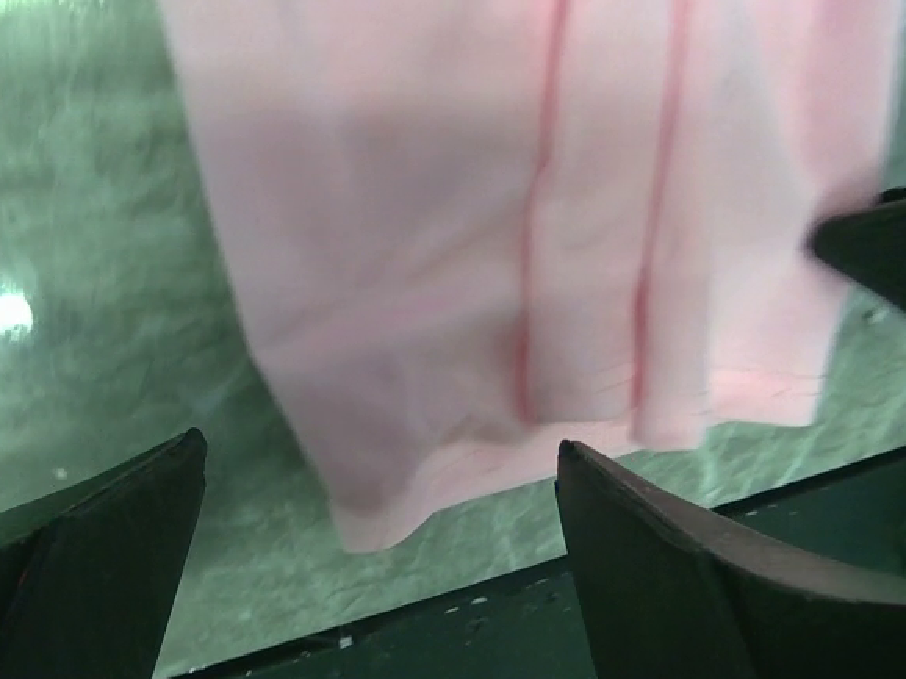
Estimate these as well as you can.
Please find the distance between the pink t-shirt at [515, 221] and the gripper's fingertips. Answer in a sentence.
The gap between the jaw tips and the pink t-shirt is about 77 mm.
